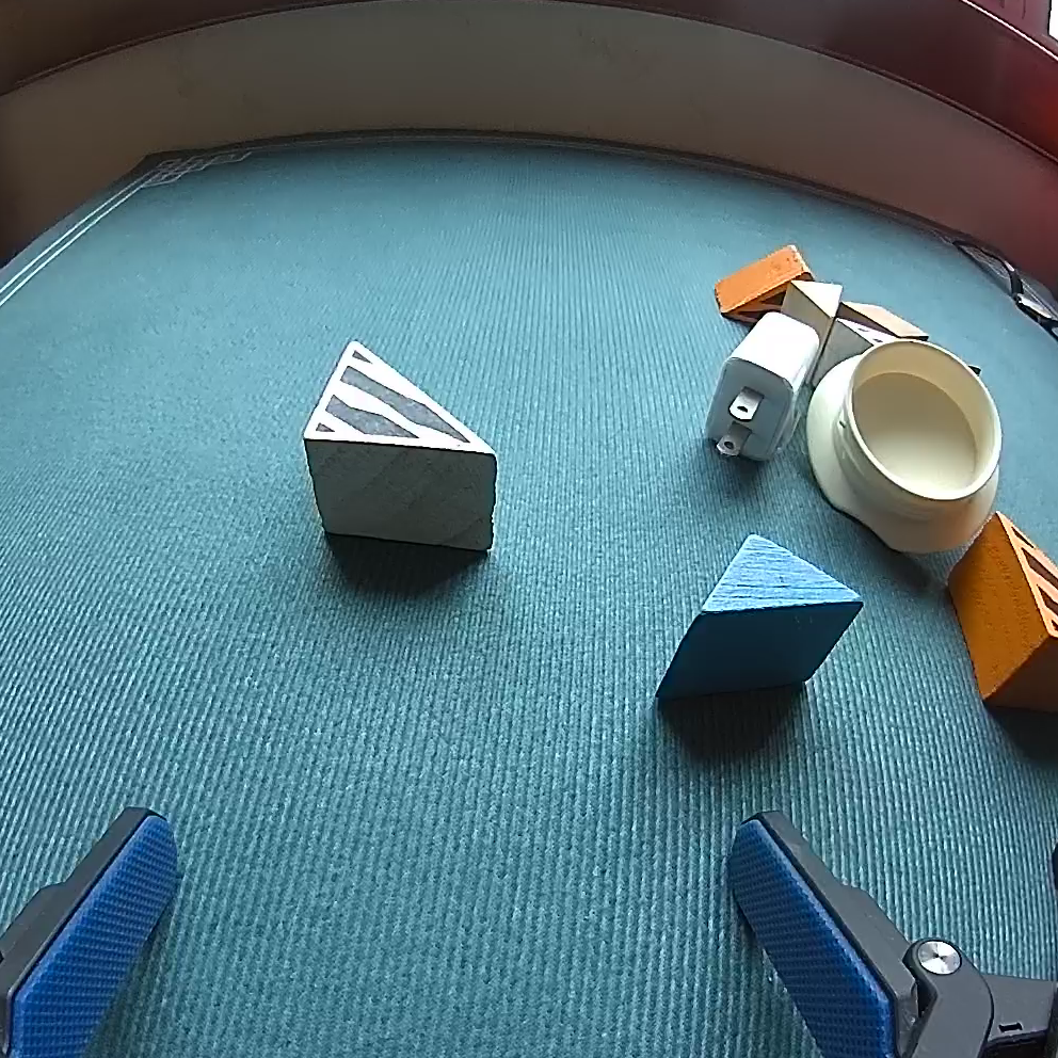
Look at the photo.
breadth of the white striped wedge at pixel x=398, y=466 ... 1.6 inches.
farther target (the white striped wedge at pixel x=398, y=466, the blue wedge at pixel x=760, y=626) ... The white striped wedge.
